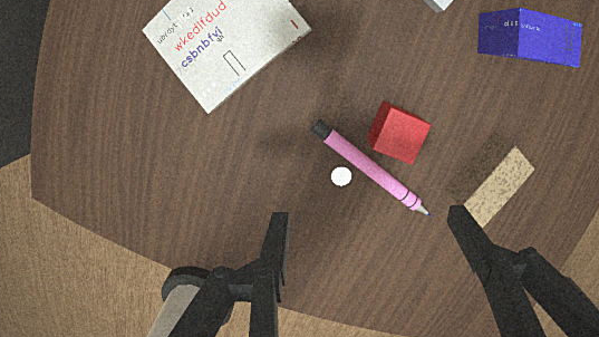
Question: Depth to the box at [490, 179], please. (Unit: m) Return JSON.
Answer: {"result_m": 0.258}

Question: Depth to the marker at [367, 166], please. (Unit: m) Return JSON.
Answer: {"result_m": 0.293}

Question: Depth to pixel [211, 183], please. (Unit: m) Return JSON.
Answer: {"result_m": 0.324}

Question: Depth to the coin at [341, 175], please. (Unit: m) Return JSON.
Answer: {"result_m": 0.310}

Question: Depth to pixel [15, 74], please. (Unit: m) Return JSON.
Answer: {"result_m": 0.352}

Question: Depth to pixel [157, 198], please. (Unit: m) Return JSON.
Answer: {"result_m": 0.334}

